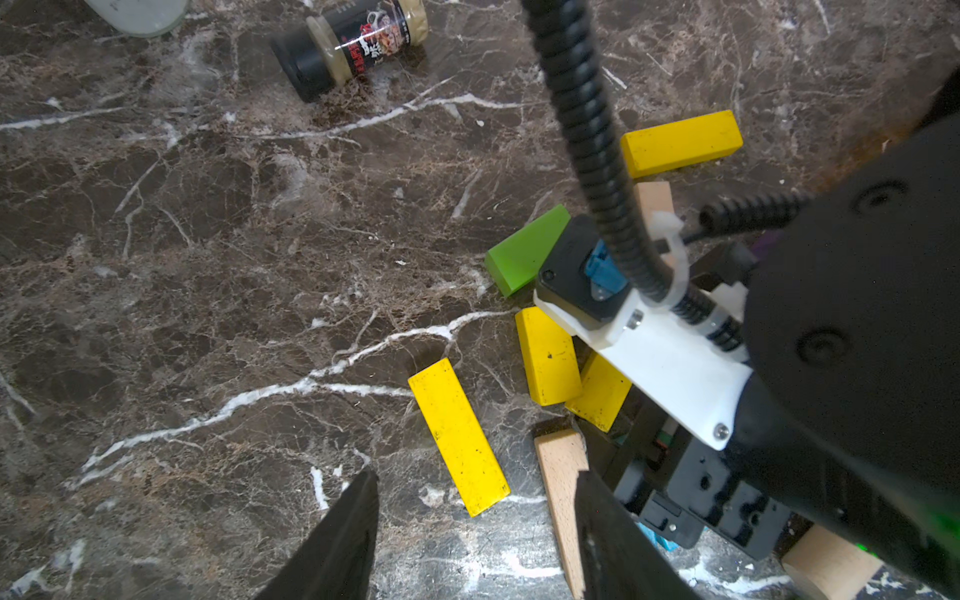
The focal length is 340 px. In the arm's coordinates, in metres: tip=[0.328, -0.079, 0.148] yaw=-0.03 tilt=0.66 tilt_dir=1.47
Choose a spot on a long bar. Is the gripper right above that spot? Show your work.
Long bar: at (456, 436)
Going straight down, the gripper lands at: (466, 421)
Offset right in the picture ≈ -0.007 m
Offset up in the picture ≈ -0.008 m
Picture right, in the arm's axes = (cos(yaw), sin(yaw)) = (cos(-0.03), sin(-0.03)) = (1.000, -0.030)
Picture up, in the arm's axes = (-sin(yaw), cos(yaw)) = (0.030, 1.000)
Move = offset right × picture right + offset up × picture up = -0.007 × (1.000, -0.030) + (-0.008) × (0.030, 1.000) = (-0.007, -0.008) m
New position = tip + move = (0.328, -0.079) + (-0.007, -0.008) = (0.321, -0.087) m
Distance to move = √((-0.007)² + (-0.008)²) = 0.011 m
Lined up (within 0.02 m)? 0.011 < 0.02, so yes
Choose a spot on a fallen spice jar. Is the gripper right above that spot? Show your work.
Fallen spice jar: at (354, 47)
Going straight down, the gripper lands at: (466, 421)
Offset right in the picture ≈ -0.078 m
Offset up in the picture ≈ 0.237 m
Picture right, in the arm's axes = (cos(yaw), sin(yaw)) = (cos(-0.03), sin(-0.03)) = (1.000, -0.030)
Picture up, in the arm's axes = (-sin(yaw), cos(yaw)) = (0.030, 1.000)
Move = offset right × picture right + offset up × picture up = -0.078 × (1.000, -0.030) + 0.237 × (0.030, 1.000) = (-0.071, 0.239) m
New position = tip + move = (0.328, -0.079) + (-0.071, 0.239) = (0.257, 0.160) m
Distance to move = √((-0.071)² + 0.239²) = 0.249 m
Lined up (within 0.02 m)? 0.249 ≥ 0.02, so no
